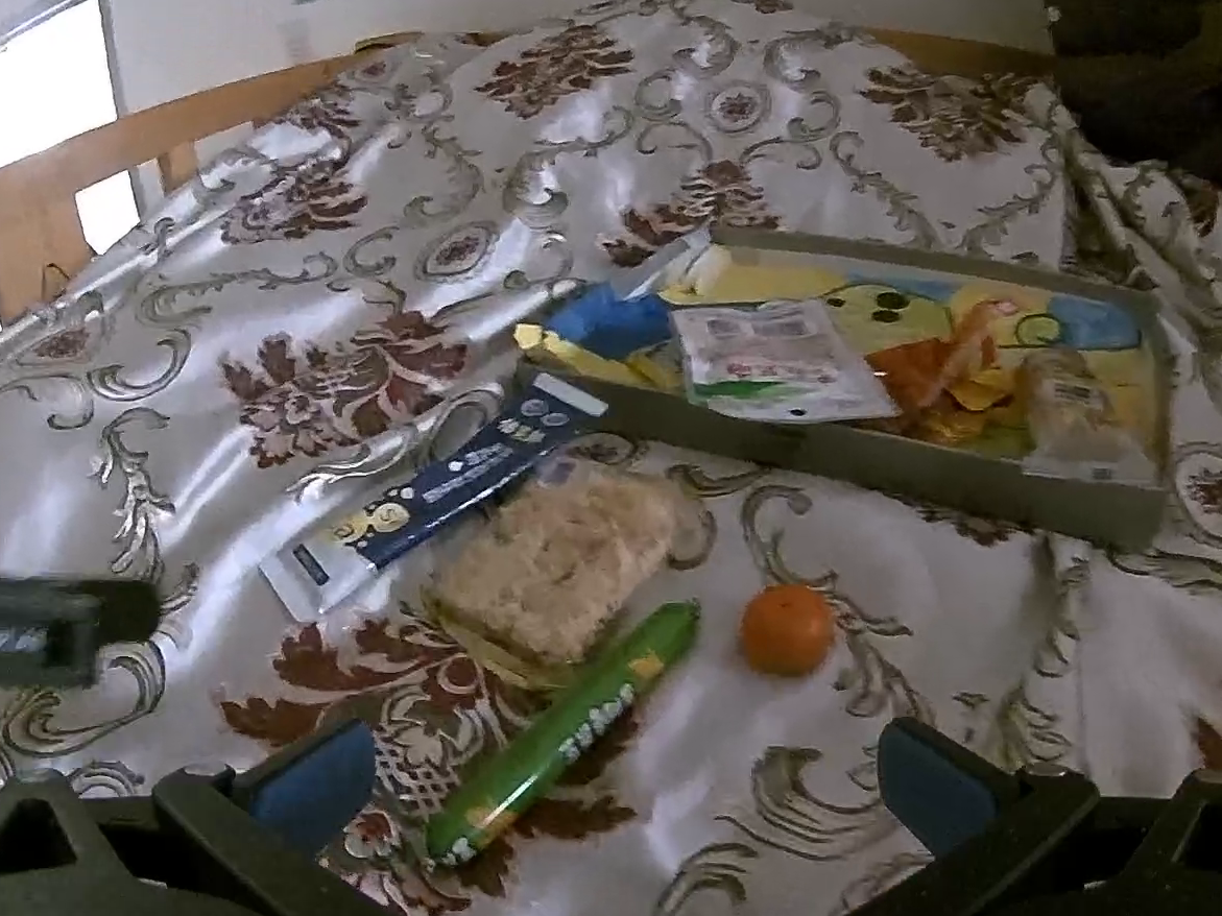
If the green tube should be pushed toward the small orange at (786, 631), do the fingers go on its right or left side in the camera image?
left
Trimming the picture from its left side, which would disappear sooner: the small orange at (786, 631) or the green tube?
the green tube
